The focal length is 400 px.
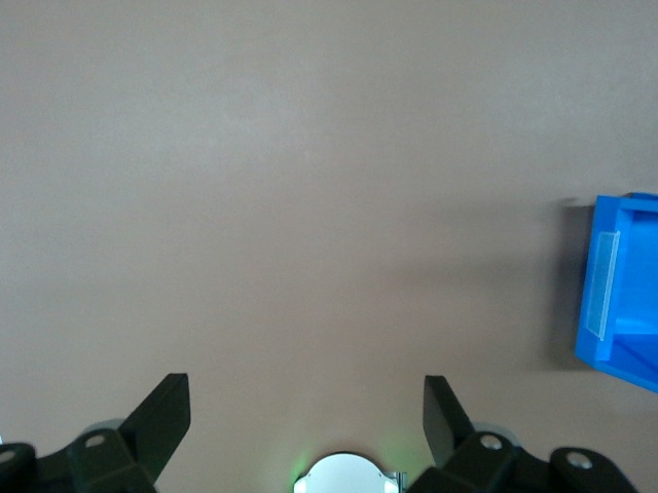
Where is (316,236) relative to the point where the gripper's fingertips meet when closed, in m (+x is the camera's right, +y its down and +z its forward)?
(-0.015, -0.084, 0.461)

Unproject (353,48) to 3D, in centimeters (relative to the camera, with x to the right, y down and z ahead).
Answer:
(3.0, -28.6, 56.0)

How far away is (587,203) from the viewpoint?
57.7 cm

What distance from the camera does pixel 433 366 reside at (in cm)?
65.4

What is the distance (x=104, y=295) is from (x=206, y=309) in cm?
18.2

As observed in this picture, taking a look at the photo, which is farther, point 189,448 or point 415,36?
point 189,448

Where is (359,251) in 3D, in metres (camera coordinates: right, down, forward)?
(0.042, 0.000, 0.624)

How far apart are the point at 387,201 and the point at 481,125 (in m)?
0.17

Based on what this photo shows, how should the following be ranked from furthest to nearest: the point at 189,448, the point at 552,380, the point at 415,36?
the point at 189,448 → the point at 552,380 → the point at 415,36

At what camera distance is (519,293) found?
615 mm

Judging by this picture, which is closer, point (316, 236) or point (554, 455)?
point (554, 455)

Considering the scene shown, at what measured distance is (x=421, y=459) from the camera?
695 millimetres

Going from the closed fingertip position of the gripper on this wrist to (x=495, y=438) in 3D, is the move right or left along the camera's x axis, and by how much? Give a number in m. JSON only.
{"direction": "right", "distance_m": 0.053}

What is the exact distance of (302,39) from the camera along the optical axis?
22.18 inches

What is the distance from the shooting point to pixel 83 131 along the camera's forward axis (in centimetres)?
62.2

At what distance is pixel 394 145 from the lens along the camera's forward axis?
58.4 centimetres

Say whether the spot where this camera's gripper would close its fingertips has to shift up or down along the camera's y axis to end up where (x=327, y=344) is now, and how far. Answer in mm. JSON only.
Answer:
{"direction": "down", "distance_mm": 94}

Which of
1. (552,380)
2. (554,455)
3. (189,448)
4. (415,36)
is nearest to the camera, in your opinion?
(554,455)

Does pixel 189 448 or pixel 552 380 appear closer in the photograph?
pixel 552 380

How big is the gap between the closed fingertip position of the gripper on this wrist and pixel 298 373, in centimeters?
53.7

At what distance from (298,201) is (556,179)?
38.0cm

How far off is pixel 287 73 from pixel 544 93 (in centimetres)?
36.3

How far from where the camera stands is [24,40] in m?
0.60

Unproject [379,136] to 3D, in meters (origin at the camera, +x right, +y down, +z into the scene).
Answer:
(0.070, -0.168, 0.583)

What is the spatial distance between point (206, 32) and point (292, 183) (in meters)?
0.25

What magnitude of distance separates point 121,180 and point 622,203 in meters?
0.72

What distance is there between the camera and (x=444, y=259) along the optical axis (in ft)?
2.02
